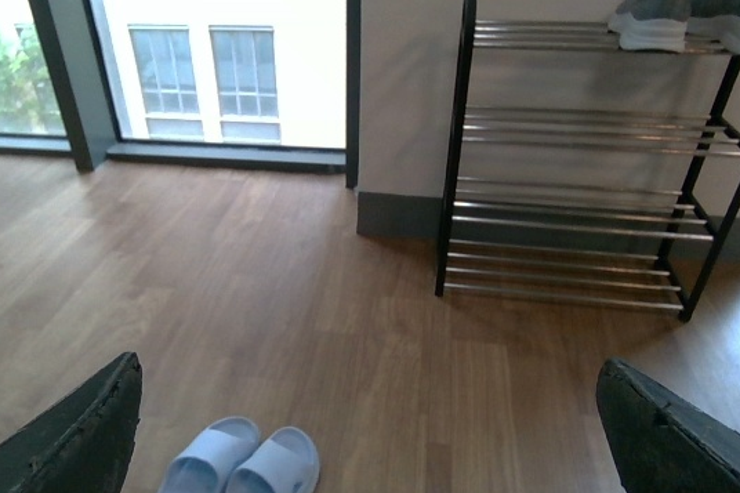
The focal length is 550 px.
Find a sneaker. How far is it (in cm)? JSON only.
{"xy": [650, 20], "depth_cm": 77.6}
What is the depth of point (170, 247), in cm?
128.9
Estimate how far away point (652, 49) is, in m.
0.795
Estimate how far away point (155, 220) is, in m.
1.399
